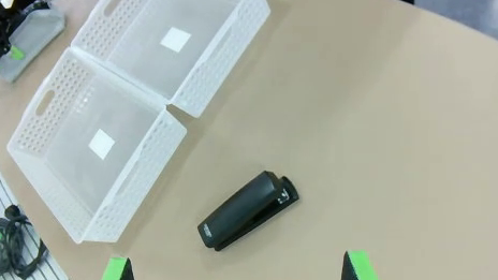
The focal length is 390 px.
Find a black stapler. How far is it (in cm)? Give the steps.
Location: (266, 194)
Opposite edges: (202, 238), (289, 180)
Size in the image = √((289 - 202)² + (238 - 180)²) = 105 px
Real size ≈ 11.9 cm
Depth = focal length · real size / size in the image = 390 · 11.9 / 105 = 44.2 cm
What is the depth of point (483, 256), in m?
0.332
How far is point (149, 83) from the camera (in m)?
0.609
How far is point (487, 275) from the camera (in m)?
0.324
